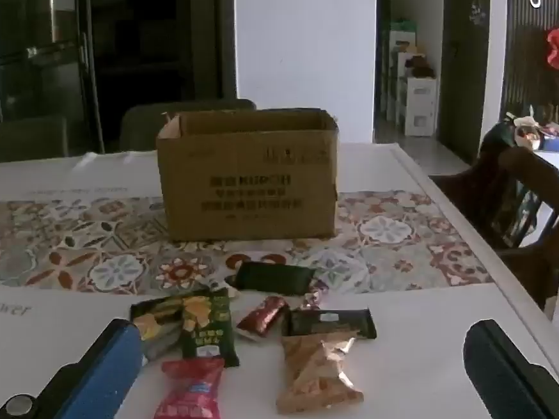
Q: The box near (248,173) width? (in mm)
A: About 227 millimeters across.
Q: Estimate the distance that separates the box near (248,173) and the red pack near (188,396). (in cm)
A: The distance is about 29.0 centimeters.
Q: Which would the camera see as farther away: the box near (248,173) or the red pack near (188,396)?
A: The box, it's more distant.
